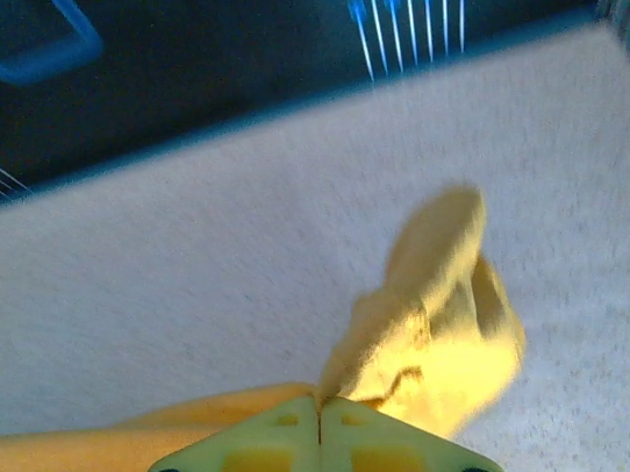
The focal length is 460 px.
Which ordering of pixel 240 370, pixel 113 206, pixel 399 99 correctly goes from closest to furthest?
pixel 240 370 < pixel 399 99 < pixel 113 206

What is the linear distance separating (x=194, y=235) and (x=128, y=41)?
214 millimetres

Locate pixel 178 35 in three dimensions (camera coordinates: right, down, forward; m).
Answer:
(-0.143, -0.210, 0.480)

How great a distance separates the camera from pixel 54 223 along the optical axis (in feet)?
1.913

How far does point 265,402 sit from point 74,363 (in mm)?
229

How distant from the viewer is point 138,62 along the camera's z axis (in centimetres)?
50.0

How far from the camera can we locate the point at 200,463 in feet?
0.211

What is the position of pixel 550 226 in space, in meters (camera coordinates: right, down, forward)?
(0.212, -0.009, 0.409)

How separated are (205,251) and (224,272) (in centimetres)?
3.8

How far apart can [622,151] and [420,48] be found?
0.800 feet

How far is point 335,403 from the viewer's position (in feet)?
0.276

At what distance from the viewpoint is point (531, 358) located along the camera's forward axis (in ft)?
1.194

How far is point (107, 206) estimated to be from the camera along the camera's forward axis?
1.875ft

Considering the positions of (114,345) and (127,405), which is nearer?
(127,405)

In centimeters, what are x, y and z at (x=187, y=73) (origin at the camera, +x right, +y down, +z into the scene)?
(-14.5, -18.4, 52.2)

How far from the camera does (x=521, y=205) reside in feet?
1.397

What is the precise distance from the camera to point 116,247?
0.537 meters

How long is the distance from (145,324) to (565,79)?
509 mm

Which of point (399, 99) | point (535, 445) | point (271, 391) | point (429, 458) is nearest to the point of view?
point (429, 458)

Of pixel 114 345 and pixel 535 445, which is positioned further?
pixel 114 345

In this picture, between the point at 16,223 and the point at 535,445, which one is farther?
the point at 16,223

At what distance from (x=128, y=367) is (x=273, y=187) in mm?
244

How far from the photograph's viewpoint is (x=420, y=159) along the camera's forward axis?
478 millimetres
